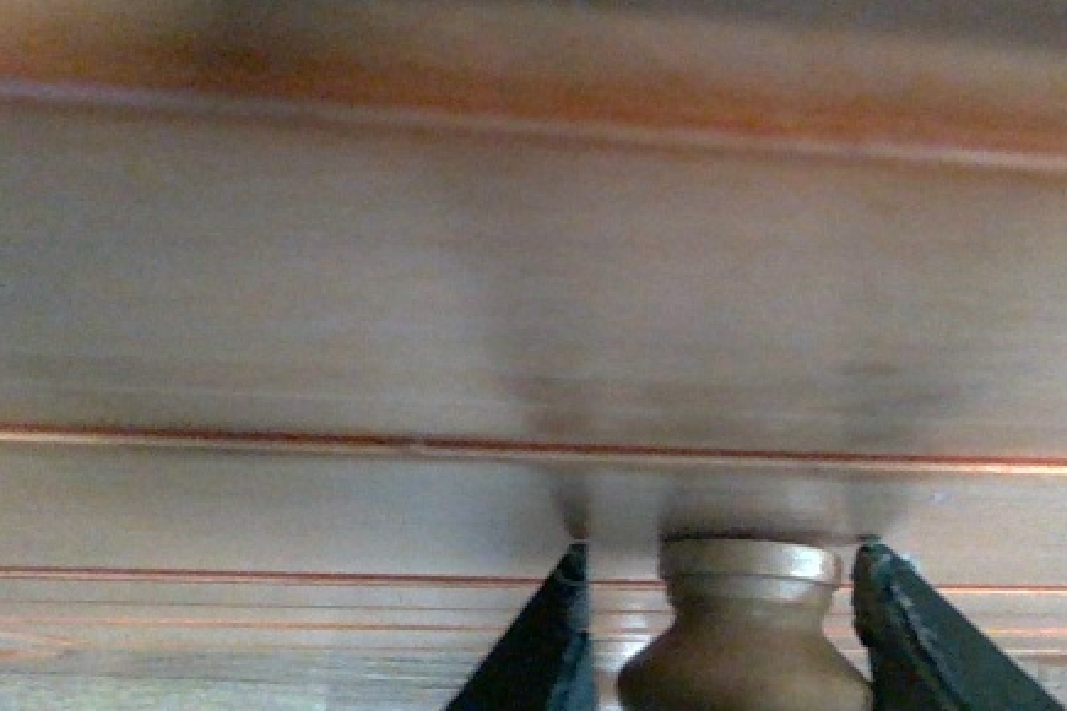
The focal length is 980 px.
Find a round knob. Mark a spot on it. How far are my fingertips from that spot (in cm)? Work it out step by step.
Where the fingertips would meet: at (703, 570), depth ≈ 10.0 cm
Round knob: at (741, 687), depth ≈ 8.9 cm
Ahead = object depth - fingertip depth = 8.9 - 10.0 = -1.1 cm
Right of the fingertips ≈ 0.3 cm
Down from the fingertips ≈ 0.8 cm
Straight-line distance = √(ahead² + right² + down²) = √((-1.1)² + 0.3² + 0.8²) = 1.4 cm
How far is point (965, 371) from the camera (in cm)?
6.0
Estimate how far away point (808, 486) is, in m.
0.08
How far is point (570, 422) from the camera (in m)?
0.07
